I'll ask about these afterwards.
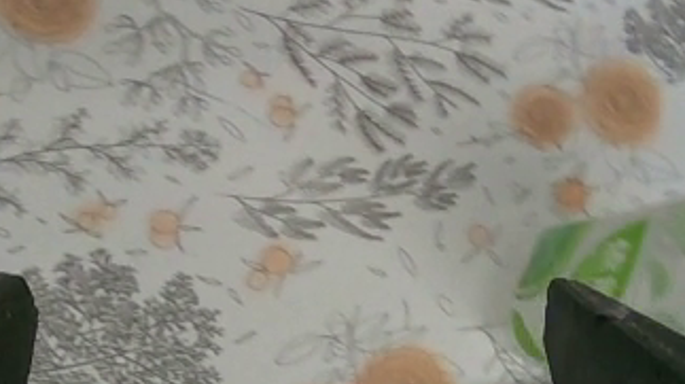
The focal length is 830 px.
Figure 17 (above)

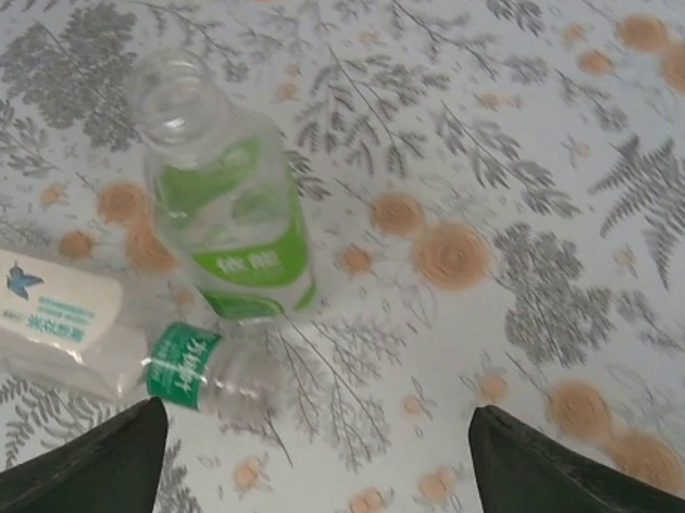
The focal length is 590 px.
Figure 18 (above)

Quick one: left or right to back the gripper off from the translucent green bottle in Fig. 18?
Right
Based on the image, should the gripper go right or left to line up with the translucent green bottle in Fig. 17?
Right
